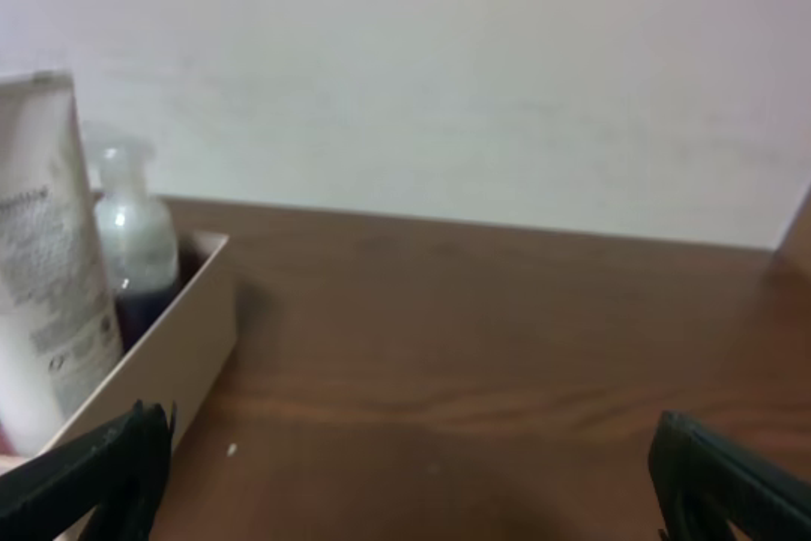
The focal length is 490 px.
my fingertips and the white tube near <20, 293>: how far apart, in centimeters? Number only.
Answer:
17.0
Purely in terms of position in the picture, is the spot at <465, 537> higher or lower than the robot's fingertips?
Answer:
lower
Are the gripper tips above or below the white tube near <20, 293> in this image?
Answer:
below
